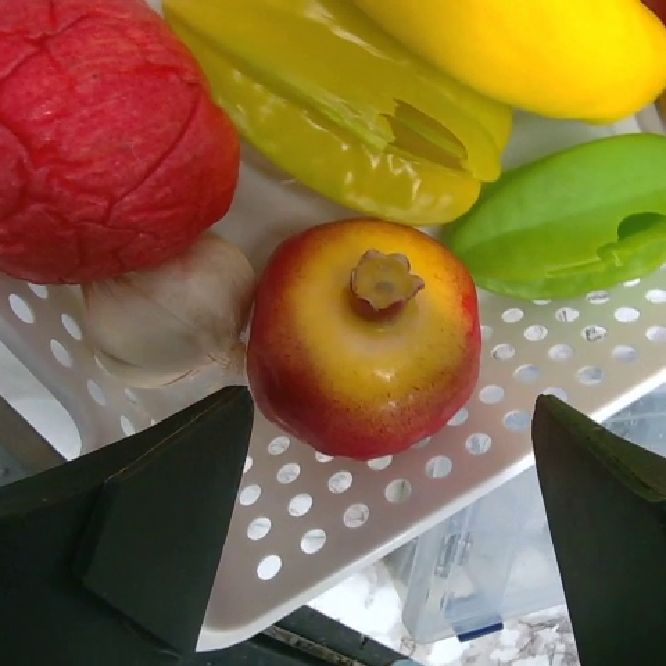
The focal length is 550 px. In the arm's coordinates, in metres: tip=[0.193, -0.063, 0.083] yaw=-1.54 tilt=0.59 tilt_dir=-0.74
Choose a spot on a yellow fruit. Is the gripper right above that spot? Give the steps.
Yellow fruit: pixel (559, 58)
Where the gripper would land: (387, 408)
Offset right in the image ≈ 0.048 m
Offset up in the image ≈ 0.086 m
Image right, in the arm's axes = (cos(yaw), sin(yaw)) = (cos(-1.54), sin(-1.54)) = (0.031, -1.000)
Image up, in the arm's axes = (-sin(yaw), cos(yaw)) = (1.000, 0.031)
Move = offset right * image right + offset up * image up = 0.048 * (0.031, -1.000) + 0.086 * (1.000, 0.031) = (0.087, -0.045) m
Target = tip + move = (0.193, -0.063) + (0.087, -0.045) = (0.280, -0.108) m
Length of the move = sqrt(0.087^2 + (-0.045)^2) = 0.098 m
Lined up (within 0.02 m)? 0.098 >= 0.02, so no
